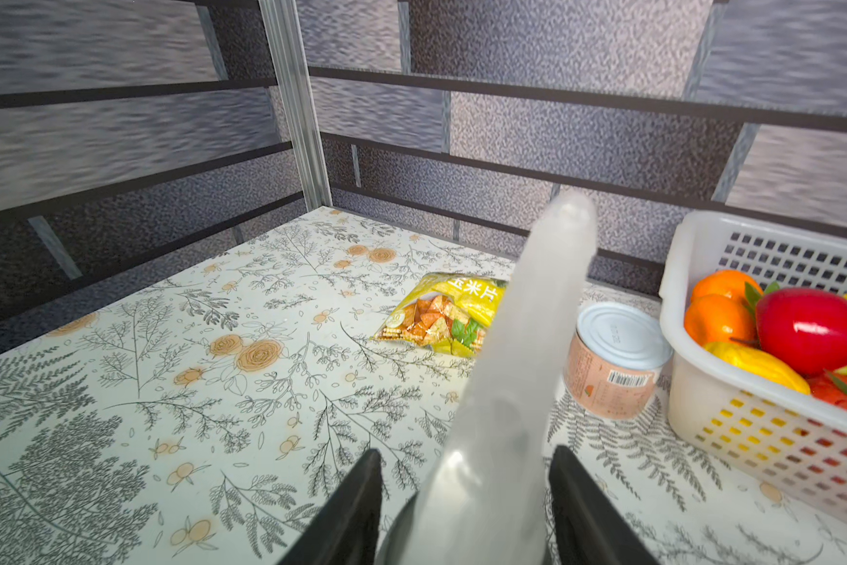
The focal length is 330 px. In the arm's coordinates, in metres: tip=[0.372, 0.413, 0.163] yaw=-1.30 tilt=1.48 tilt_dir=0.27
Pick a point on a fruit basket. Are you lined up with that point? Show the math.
Fruit basket: pixel (845, 464)
Where the gripper would land if it went straight down: (465, 465)
Offset right in the image ≈ 0.218 m
Offset up in the image ≈ 0.054 m
Image right, in the arm's axes = (cos(yaw), sin(yaw)) = (cos(-1.30), sin(-1.30)) = (0.267, -0.964)
Image up, in the arm's axes = (-sin(yaw), cos(yaw)) = (0.964, 0.267)
Move = offset right · image right + offset up · image up = 0.218 · (0.267, -0.964) + 0.054 · (0.964, 0.267) = (0.110, -0.196) m
Goal = tip + move = (0.372, 0.413) + (0.110, -0.196) = (0.482, 0.217) m
Distance to move = √(0.110² + (-0.196)²) = 0.225 m
Lined up (within 0.02 m)? 0.225 ≥ 0.02, so no
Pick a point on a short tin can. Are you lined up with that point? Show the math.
Short tin can: pixel (619, 351)
Where the gripper would land if it went straight down: (465, 465)
Offset right in the image ≈ 0.123 m
Offset up in the image ≈ 0.138 m
Image right, in the arm's axes = (cos(yaw), sin(yaw)) = (cos(-1.30), sin(-1.30)) = (0.267, -0.964)
Image up, in the arm's axes = (-sin(yaw), cos(yaw)) = (0.964, 0.267)
Move = offset right · image right + offset up · image up = 0.123 · (0.267, -0.964) + 0.138 · (0.964, 0.267) = (0.166, -0.082) m
Goal = tip + move = (0.372, 0.413) + (0.166, -0.082) = (0.538, 0.331) m
Distance to move = √(0.166² + (-0.082)²) = 0.185 m
Lined up (within 0.02 m)? 0.185 ≥ 0.02, so no
